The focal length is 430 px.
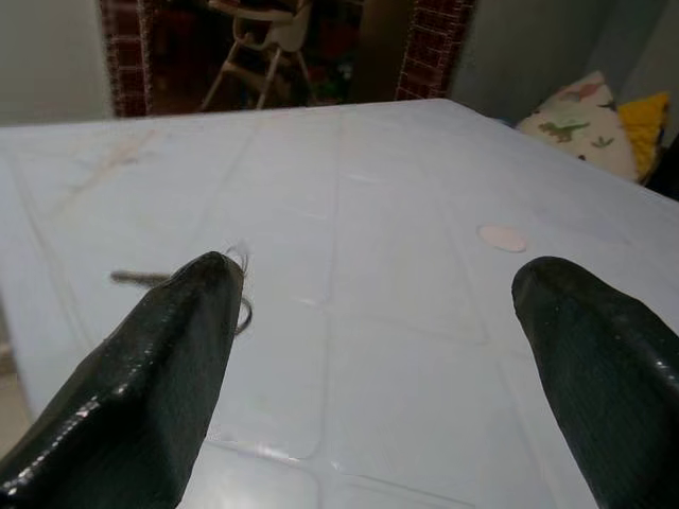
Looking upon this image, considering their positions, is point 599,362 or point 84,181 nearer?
point 599,362

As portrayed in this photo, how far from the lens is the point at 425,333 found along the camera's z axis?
11.46 inches

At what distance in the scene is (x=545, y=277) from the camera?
0.09 metres

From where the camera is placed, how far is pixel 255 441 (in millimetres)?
207

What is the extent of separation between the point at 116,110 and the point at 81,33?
0.14m

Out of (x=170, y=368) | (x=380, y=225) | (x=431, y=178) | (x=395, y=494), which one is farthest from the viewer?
(x=431, y=178)

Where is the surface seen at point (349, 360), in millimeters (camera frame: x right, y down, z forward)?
(7, 68, 260)

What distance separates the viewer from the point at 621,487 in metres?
0.07

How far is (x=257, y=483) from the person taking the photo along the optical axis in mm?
192

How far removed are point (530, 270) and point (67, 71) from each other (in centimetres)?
91.7

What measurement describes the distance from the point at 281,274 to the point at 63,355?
0.14m

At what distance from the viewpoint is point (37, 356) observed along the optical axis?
226 mm

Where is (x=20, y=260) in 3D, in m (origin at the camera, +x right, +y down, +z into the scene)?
(-0.211, 0.008, 0.284)

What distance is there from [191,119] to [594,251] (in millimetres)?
489

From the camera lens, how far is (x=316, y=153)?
0.52 meters

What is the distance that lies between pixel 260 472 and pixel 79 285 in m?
0.17

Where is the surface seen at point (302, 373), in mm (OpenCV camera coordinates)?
(-20, 72, 246)

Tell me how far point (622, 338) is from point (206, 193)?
376 millimetres

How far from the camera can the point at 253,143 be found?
1.680 ft

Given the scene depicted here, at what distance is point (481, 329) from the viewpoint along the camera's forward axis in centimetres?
30.4

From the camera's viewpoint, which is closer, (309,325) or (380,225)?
(309,325)

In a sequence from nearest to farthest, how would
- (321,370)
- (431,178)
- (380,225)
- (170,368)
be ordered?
1. (170,368)
2. (321,370)
3. (380,225)
4. (431,178)

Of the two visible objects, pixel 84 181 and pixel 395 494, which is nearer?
pixel 395 494
